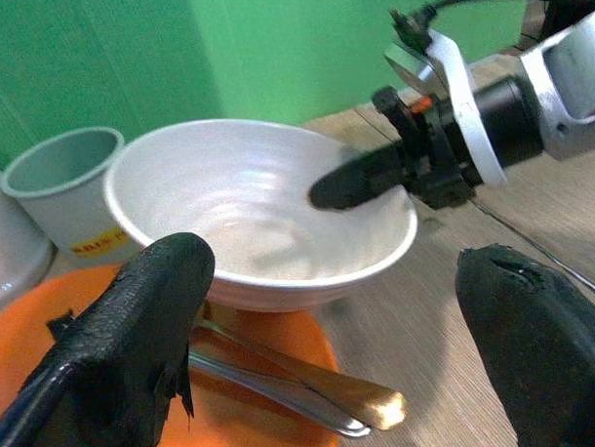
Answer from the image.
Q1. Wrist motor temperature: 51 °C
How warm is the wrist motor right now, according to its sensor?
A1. The wrist motor is at 51 °C.

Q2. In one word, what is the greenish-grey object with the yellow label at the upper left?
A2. Cup

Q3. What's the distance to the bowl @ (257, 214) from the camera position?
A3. 11.1in.

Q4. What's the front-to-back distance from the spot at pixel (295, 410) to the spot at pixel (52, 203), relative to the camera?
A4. 2.3in.

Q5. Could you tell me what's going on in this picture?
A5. A black robotic gripper is at the rim of a pale bowl, with an orange plate, metal utensils and a greenish cup nearby on a wood-grain surface.

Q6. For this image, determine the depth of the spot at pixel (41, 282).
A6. 11.9in.

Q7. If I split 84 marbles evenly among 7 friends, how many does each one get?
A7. 12 marbles

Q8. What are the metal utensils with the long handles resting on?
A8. The orange plate

